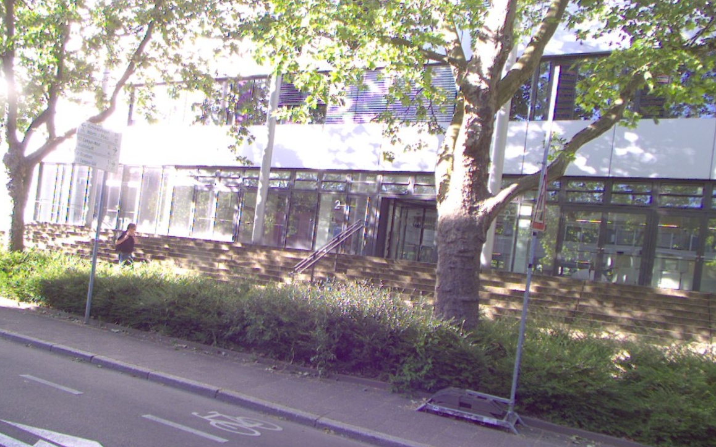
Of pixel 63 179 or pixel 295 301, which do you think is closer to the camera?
pixel 295 301

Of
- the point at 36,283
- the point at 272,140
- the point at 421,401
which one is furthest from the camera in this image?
the point at 272,140

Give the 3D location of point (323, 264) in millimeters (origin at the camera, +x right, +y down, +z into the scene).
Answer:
(-1036, 1184, 18149)

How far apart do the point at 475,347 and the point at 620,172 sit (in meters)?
13.5

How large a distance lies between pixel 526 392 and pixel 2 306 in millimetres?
9871

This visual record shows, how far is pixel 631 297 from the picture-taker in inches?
600

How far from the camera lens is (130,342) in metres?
9.62

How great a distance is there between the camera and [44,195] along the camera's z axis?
31352 mm

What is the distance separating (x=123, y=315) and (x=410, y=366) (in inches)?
213

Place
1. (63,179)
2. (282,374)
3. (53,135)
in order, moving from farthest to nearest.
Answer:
1. (63,179)
2. (53,135)
3. (282,374)

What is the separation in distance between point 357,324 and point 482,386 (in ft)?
6.12

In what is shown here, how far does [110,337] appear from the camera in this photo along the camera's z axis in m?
9.60

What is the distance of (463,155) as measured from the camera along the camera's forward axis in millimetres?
9038

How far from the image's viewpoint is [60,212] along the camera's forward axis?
30222 millimetres

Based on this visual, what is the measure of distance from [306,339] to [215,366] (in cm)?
143

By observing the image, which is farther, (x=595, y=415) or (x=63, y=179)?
(x=63, y=179)

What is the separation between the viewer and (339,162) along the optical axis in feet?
77.6

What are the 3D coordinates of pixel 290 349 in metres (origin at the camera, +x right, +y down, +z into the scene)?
(-1.03, 1.84, 9.14)

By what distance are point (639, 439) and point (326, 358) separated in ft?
12.9

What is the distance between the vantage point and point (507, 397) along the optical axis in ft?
25.9

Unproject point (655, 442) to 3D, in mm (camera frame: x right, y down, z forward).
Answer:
(3304, 2386, 7247)

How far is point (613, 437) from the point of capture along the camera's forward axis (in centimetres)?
738

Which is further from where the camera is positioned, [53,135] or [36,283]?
[53,135]
